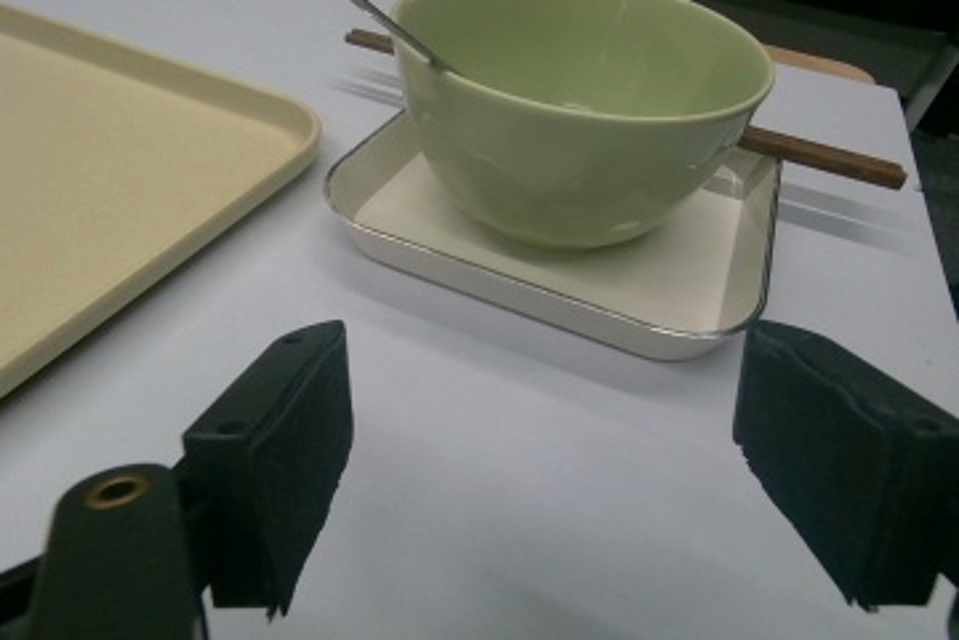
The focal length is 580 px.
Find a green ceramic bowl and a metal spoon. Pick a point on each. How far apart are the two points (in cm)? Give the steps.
Green ceramic bowl: pixel (584, 124), depth ≈ 14.4 cm
Metal spoon: pixel (395, 33), depth ≈ 15.9 cm
Difference across the image ≈ 5.8 cm
Depth difference = 15.9 - 14.4 = 1.5 cm
Distance = sqrt(difference across the image^2 + depth difference^2) = sqrt(5.8^2 + 1.5^2) = 6.0 cm
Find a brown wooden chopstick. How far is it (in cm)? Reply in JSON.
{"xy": [819, 156], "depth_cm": 23.1}
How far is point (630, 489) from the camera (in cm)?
15.0
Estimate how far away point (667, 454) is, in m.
0.158
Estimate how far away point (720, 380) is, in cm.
17.8
